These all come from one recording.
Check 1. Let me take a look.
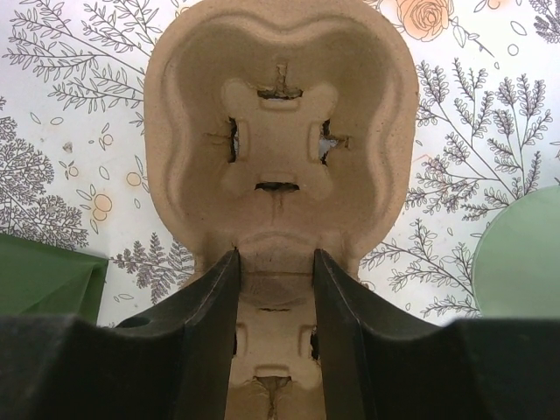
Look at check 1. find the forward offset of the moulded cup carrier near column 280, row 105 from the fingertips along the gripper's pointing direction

2.4 inches

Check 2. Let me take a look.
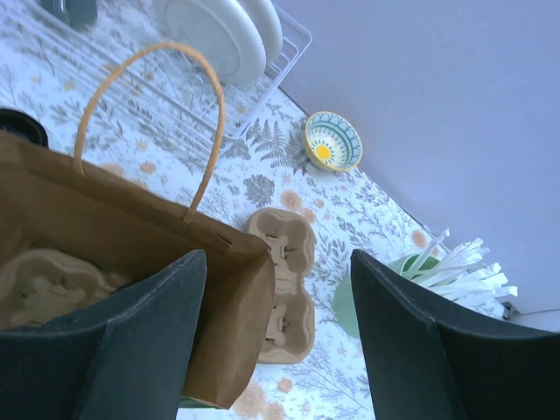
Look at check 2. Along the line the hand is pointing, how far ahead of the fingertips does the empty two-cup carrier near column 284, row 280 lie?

6.1 inches

